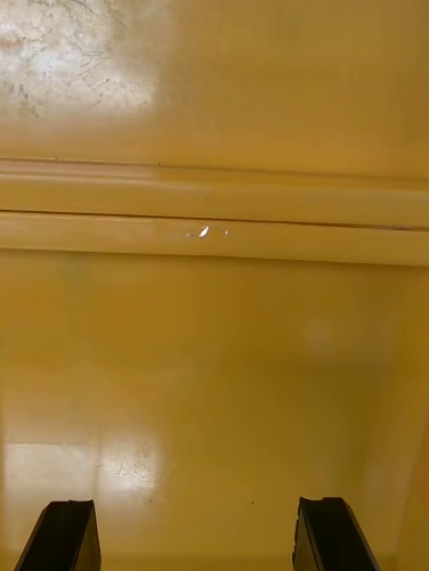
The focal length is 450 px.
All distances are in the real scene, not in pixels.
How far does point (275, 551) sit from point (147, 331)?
19.0 cm

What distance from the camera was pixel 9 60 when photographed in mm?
224

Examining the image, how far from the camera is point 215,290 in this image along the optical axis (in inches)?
10.31

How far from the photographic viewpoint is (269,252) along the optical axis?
0.630 feet

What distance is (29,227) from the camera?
182mm

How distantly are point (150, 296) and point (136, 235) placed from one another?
0.079 m

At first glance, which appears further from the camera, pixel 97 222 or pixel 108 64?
pixel 108 64

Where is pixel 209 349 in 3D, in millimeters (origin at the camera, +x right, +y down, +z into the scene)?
(-3, 39, 271)

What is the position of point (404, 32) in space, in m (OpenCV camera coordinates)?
(0.096, -0.128, 0.233)

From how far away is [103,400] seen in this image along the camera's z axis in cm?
27.4

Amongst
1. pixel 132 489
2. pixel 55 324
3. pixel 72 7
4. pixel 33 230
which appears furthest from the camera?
pixel 132 489

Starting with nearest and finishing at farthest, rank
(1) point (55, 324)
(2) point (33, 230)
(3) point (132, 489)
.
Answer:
(2) point (33, 230)
(1) point (55, 324)
(3) point (132, 489)

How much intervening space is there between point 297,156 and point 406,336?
0.130m

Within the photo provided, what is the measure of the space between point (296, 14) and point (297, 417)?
0.229 metres

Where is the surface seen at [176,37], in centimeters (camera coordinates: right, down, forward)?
(-1.9, -12.4, 22.6)

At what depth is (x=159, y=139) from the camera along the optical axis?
0.780ft

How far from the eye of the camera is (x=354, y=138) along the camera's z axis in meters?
0.245

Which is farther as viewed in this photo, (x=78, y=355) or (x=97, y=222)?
(x=78, y=355)

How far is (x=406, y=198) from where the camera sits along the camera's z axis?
19.0cm

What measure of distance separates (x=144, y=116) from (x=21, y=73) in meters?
0.065

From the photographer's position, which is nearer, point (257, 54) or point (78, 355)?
point (257, 54)

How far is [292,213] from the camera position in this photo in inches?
7.40

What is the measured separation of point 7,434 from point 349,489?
0.759ft
